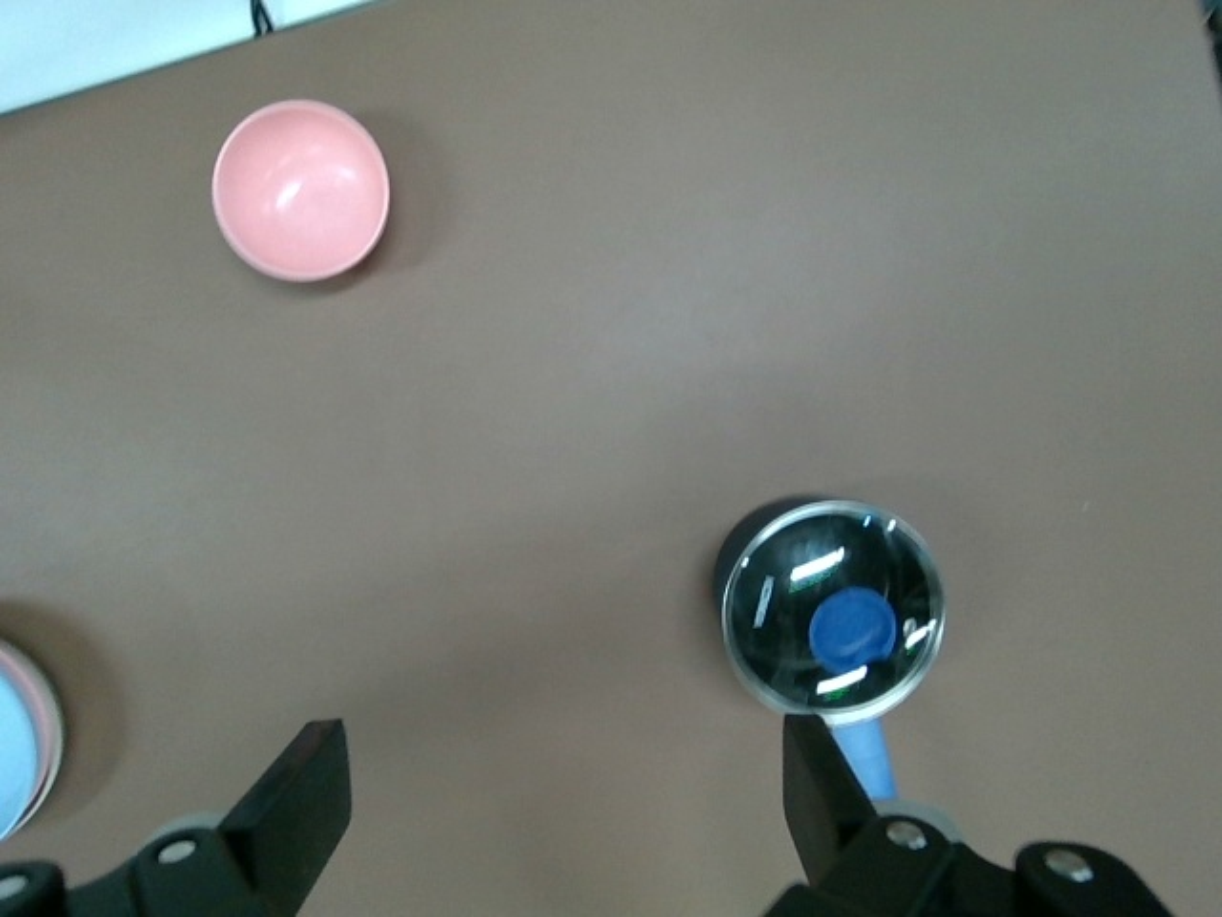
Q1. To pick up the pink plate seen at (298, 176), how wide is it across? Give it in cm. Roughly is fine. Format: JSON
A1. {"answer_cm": 14}

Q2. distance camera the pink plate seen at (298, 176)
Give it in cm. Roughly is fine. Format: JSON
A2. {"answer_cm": 61}

